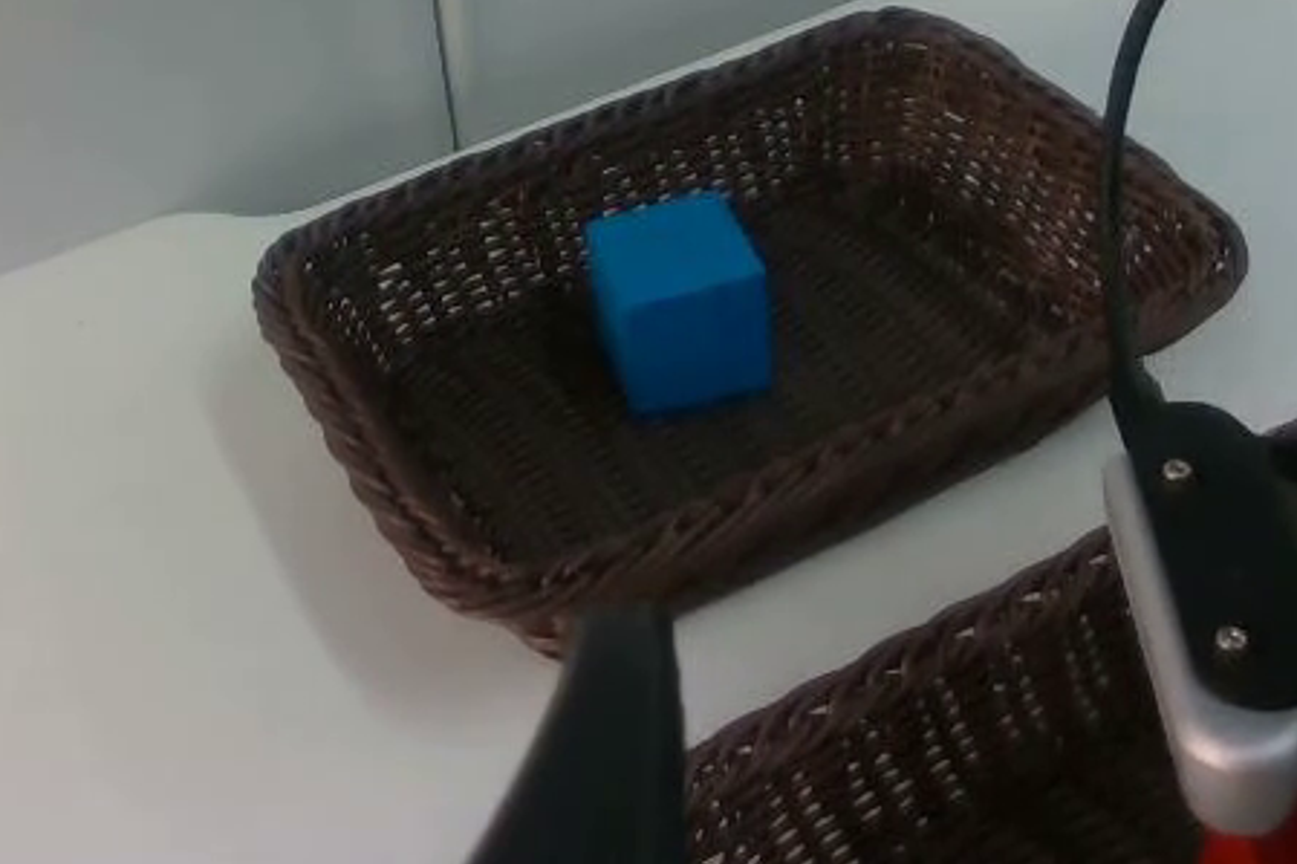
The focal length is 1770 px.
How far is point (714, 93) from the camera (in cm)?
65.4
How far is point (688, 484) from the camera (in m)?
0.577
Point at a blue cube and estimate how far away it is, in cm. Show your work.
Pixel: (680, 275)
Edge pixels: (659, 203), (706, 403)
Span in pixels = √((706 − 659)² + (403 − 203)²) = 205 px
Physical span ≈ 6.9 cm
Depth = focal length × physical span ÷ span in pixels = 1770 × 6.9 ÷ 205 = 59.6 cm
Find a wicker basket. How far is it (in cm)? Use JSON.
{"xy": [911, 177], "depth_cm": 68.2}
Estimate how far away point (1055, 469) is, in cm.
59.2
